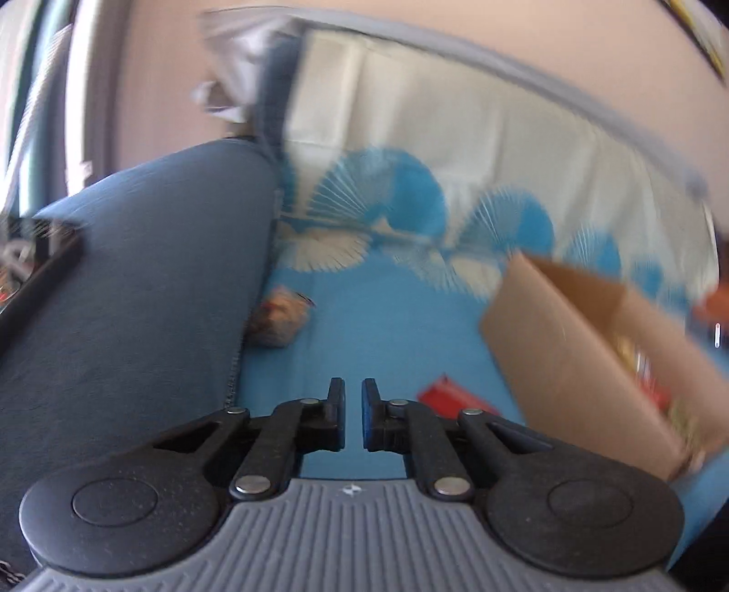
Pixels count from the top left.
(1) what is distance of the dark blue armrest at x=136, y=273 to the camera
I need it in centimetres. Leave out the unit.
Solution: 14.0
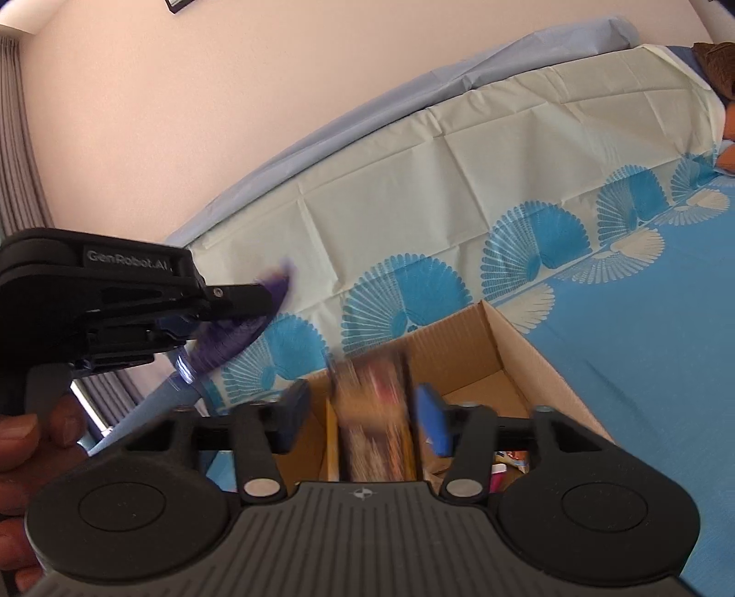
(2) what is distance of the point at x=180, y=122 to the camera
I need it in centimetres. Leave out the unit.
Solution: 77.5
